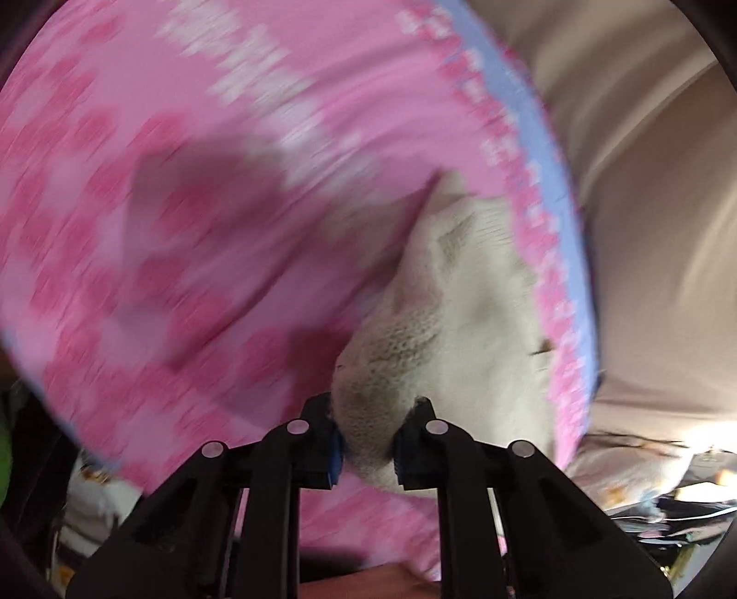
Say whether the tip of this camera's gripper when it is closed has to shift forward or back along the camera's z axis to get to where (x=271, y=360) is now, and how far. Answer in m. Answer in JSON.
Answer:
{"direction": "forward", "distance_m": 0.031}

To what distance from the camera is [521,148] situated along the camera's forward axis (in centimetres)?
32.9

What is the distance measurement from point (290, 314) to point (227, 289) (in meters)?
0.042

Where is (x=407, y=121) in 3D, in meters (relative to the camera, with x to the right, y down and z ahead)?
(0.034, -0.153, 0.206)

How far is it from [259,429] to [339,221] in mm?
146

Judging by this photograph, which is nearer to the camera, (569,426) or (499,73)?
(499,73)

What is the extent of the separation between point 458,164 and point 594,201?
495mm

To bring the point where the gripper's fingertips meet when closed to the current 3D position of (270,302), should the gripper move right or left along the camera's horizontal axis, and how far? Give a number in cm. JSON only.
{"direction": "left", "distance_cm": 5.7}

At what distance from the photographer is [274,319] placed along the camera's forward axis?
0.161 metres

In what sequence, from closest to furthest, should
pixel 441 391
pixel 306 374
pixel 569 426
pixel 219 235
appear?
1. pixel 219 235
2. pixel 306 374
3. pixel 441 391
4. pixel 569 426

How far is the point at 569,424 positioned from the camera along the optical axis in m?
0.585

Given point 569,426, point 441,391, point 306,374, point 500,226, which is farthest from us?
point 569,426

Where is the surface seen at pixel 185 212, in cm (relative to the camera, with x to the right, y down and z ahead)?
(-10.1, -4.8, 12.7)

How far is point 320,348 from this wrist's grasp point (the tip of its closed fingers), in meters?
0.057

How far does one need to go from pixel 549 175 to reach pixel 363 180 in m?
0.406

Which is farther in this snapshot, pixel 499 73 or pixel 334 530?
pixel 499 73

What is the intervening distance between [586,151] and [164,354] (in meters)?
0.725

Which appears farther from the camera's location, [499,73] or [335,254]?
[499,73]

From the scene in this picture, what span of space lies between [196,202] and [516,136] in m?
0.410

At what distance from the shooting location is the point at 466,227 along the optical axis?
236mm

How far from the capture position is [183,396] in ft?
0.431

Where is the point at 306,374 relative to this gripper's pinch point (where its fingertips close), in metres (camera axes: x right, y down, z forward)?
(-0.039, 0.013, 0.044)

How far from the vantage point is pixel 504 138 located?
30.0 cm

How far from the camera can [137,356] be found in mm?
116

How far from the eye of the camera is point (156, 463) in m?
0.118

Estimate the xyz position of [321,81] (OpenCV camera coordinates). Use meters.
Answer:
(-0.035, -0.167, 0.166)

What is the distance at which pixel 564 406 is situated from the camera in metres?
0.525
